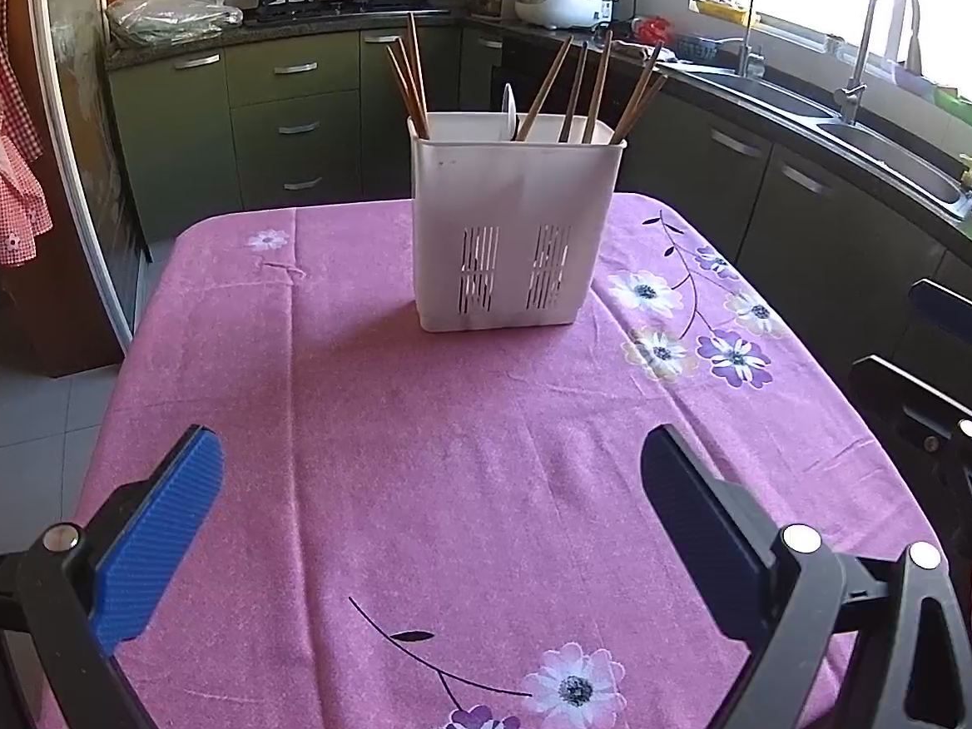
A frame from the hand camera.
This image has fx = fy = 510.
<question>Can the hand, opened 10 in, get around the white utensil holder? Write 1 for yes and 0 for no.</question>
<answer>1</answer>
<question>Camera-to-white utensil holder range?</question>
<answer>around 13.5 in</answer>
